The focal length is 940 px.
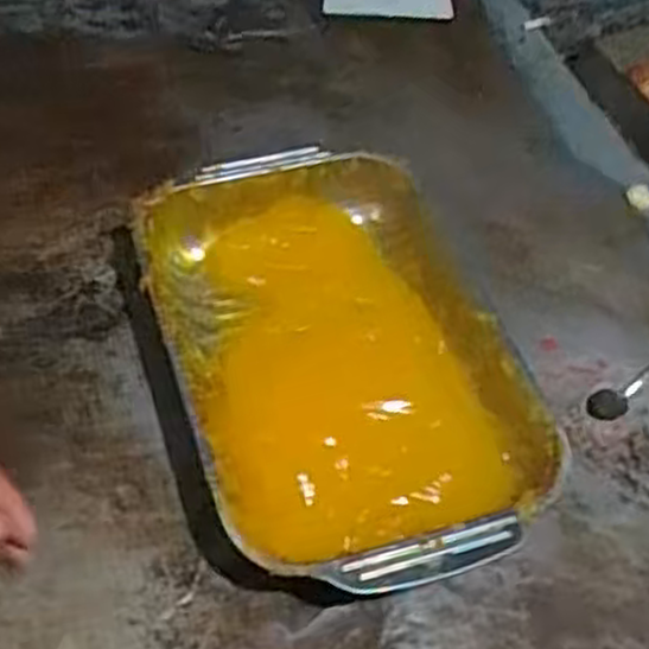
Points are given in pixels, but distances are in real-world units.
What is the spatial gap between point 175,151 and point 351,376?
14.31 inches

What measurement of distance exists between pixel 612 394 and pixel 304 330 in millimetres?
276

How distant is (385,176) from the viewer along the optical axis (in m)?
0.902

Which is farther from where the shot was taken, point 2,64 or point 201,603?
point 2,64

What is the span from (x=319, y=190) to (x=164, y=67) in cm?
27.3

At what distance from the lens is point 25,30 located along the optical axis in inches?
43.48

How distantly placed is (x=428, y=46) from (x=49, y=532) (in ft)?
2.231

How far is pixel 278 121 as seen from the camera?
996 mm

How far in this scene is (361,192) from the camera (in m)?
0.906

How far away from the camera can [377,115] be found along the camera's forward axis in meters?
1.018

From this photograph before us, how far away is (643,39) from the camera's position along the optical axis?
2075 mm

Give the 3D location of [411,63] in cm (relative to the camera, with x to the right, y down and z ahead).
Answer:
(9.5, -28.8, 105.2)

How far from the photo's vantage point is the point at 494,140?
102.2 centimetres

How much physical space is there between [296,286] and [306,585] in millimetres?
266

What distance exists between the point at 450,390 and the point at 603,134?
1.403 ft

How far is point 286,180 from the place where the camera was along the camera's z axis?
2.938ft

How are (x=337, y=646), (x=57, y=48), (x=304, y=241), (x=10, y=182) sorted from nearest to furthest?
(x=337, y=646)
(x=304, y=241)
(x=10, y=182)
(x=57, y=48)

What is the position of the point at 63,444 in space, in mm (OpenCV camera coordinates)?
(-213, 98, 756)

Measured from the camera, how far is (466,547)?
66.4cm

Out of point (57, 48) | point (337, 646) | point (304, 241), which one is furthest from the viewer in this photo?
point (57, 48)

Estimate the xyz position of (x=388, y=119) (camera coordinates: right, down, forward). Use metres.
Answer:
(0.068, -0.219, 1.016)

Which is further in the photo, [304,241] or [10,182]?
[10,182]

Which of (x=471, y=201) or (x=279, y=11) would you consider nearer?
(x=471, y=201)
